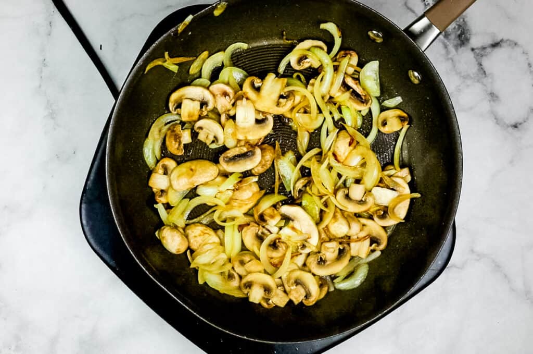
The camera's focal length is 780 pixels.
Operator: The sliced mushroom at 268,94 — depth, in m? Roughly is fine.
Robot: Approximately 0.60 metres.
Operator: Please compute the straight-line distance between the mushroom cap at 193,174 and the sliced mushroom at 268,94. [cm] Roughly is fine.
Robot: Approximately 9 centimetres.
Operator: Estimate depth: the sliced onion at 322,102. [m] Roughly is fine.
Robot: Approximately 0.61 metres.
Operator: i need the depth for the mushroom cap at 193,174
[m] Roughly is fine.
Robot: Approximately 0.60 metres.
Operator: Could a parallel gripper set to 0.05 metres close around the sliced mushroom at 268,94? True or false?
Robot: True.
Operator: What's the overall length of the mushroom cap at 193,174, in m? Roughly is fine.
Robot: Approximately 0.04 metres.
